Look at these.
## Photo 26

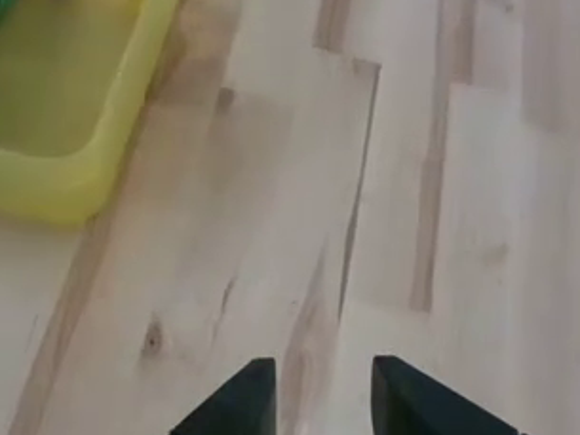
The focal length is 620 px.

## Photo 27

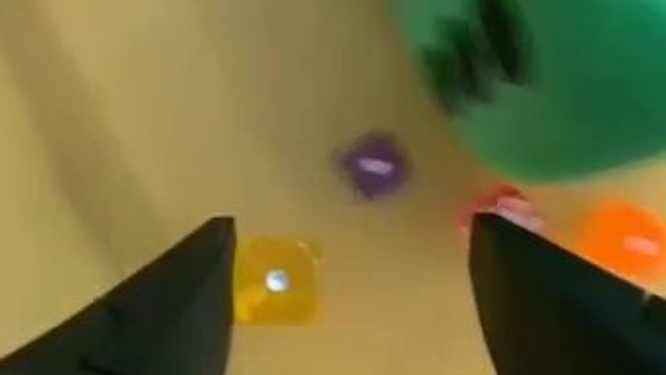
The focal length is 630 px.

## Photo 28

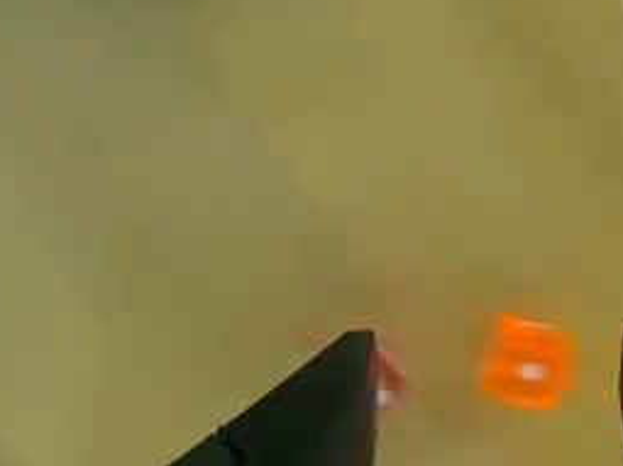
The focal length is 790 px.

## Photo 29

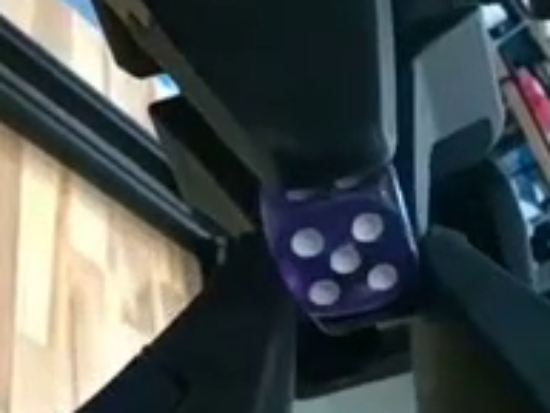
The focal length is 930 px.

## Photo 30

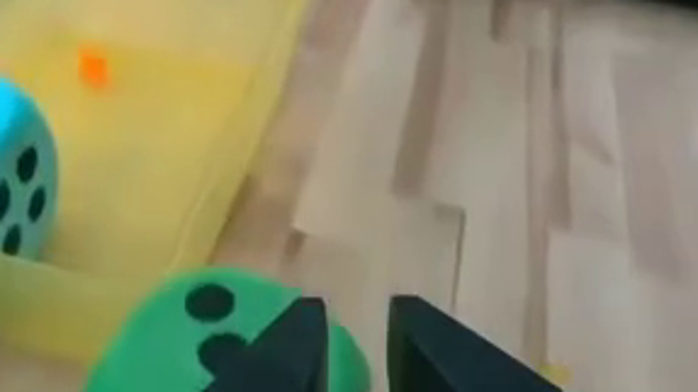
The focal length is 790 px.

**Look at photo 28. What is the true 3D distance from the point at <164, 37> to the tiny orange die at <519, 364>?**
9.2 cm

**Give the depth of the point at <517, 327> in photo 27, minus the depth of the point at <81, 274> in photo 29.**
-50.6 cm

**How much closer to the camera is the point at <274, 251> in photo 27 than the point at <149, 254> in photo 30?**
21.5 cm

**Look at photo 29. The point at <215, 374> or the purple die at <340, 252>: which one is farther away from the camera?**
The purple die at <340, 252>

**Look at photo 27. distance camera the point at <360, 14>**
16.0 cm

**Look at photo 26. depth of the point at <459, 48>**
39.1 cm

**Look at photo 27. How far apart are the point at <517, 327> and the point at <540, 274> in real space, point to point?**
1.1 cm

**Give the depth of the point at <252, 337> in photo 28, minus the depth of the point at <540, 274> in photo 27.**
7.4 cm

